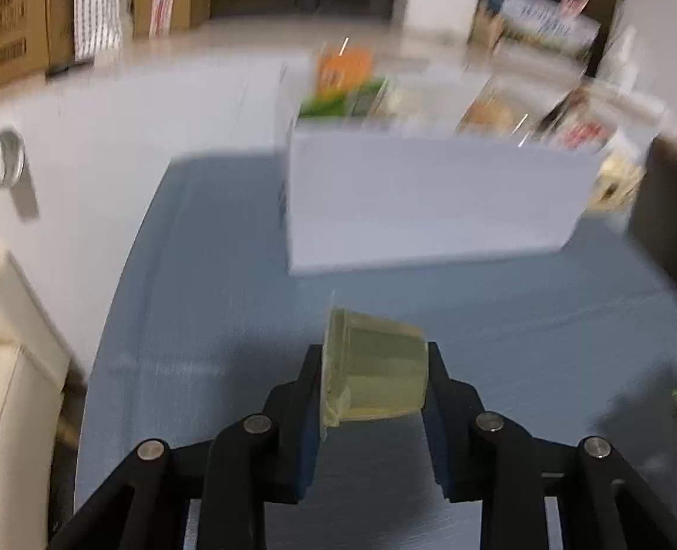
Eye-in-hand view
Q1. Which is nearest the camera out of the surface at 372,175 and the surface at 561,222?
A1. surface at 372,175

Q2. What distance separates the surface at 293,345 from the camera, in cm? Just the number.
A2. 23.0

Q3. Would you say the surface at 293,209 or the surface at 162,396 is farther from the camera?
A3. surface at 293,209

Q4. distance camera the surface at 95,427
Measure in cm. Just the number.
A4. 17.1

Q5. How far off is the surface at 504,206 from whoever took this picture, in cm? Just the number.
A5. 26.5

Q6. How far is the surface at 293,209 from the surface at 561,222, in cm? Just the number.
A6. 24.7

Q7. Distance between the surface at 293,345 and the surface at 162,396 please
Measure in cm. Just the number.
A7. 9.2

